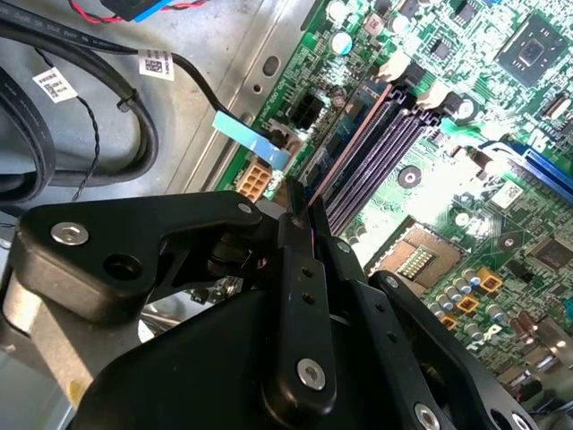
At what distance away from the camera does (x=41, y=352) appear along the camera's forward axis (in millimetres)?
67

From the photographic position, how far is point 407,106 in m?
0.151

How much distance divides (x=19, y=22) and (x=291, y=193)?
11.6 centimetres

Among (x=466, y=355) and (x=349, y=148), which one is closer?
(x=466, y=355)

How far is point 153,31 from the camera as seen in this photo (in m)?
0.152

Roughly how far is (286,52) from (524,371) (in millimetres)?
261

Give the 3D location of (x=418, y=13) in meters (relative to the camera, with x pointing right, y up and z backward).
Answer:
(0.054, 0.082, -0.143)

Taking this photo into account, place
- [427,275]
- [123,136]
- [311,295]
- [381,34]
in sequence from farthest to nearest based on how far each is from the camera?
[427,275], [123,136], [381,34], [311,295]

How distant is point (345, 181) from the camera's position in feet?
0.564

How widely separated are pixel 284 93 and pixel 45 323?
0.410ft

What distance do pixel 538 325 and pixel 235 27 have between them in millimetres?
252

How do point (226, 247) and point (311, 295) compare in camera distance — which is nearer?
point (311, 295)

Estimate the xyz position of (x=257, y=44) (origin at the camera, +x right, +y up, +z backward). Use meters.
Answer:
(-0.013, 0.077, -0.159)

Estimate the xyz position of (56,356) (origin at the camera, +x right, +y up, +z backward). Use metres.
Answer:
(-0.042, -0.026, -0.064)

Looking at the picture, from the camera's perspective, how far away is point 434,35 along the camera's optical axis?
0.483ft

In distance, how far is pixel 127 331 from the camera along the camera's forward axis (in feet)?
0.227

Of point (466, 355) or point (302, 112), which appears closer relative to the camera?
point (466, 355)

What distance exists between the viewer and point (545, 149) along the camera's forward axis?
173 mm

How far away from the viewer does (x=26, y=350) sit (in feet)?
0.233

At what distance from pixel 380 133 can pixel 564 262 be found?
0.141 metres

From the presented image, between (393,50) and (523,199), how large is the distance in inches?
4.22

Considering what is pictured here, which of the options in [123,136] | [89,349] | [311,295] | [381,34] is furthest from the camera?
[123,136]

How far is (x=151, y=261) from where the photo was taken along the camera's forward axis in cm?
7.4
